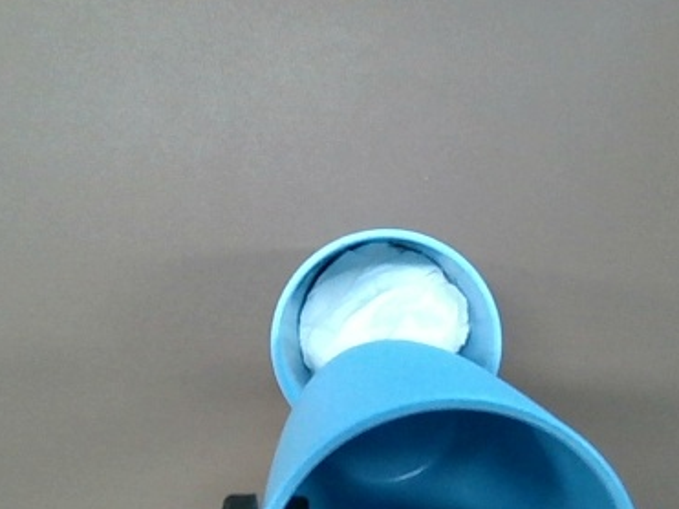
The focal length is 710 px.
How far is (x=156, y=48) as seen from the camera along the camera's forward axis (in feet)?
1.131

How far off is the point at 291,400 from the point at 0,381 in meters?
0.187

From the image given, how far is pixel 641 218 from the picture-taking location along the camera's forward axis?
0.346 meters

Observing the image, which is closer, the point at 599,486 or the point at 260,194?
the point at 599,486

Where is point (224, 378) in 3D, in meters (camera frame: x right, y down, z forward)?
(-0.058, 0.062, 0.353)

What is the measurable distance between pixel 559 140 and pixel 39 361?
0.281 meters

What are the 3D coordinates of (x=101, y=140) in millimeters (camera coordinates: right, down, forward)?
(-118, -56, 347)

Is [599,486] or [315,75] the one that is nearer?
[599,486]

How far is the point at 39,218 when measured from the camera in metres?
0.350

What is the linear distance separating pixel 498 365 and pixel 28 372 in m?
0.238

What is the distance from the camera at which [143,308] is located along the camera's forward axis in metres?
0.352

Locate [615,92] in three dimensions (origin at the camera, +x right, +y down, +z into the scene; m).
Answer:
(0.131, -0.077, 0.343)

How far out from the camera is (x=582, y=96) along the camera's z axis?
1.126ft

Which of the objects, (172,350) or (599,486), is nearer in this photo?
(599,486)

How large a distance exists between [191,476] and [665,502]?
0.239 m

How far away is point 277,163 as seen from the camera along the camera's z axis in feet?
1.138

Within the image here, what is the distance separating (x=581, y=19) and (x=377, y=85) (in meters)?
0.100

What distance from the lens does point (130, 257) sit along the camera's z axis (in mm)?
350

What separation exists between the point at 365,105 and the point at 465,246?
84 millimetres

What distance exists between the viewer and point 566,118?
0.344 meters

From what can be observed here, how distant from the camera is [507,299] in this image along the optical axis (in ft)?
1.144
